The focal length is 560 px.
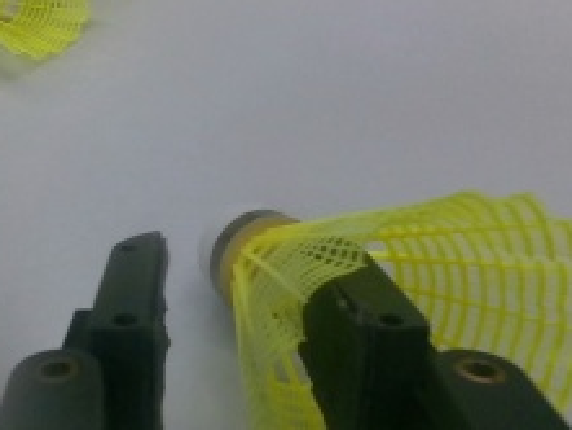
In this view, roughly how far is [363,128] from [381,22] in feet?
0.242

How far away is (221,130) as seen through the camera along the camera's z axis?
0.659 ft

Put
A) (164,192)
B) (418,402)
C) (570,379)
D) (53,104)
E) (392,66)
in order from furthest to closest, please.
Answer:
1. (392,66)
2. (53,104)
3. (164,192)
4. (570,379)
5. (418,402)

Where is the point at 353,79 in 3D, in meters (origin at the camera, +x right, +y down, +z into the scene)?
(0.024, -0.052, 0.225)

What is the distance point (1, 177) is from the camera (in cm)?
18.1

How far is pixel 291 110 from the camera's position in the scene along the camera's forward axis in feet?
0.691

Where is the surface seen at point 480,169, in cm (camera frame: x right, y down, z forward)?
(5.9, -1.4, 19.1)

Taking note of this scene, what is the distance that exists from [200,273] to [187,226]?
0.020 metres

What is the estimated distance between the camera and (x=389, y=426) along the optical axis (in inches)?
2.96

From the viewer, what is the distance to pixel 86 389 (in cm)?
6.4

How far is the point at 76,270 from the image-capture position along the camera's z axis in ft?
0.507

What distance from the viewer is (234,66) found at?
230mm

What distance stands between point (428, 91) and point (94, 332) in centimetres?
17.6

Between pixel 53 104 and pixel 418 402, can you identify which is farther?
pixel 53 104

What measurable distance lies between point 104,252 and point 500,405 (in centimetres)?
12.2

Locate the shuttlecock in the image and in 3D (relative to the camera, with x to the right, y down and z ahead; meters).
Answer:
(474, 257), at (0.042, 0.010, 0.139)

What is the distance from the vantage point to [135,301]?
79mm

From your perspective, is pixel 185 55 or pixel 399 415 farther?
pixel 185 55
